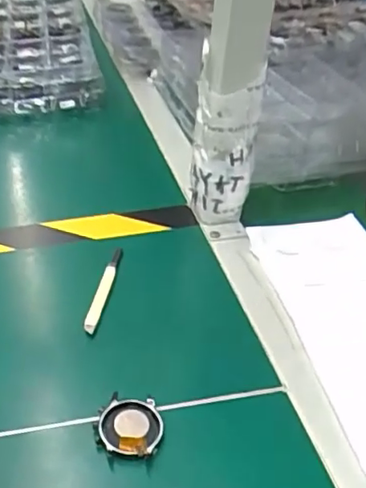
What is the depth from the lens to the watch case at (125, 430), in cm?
40.0
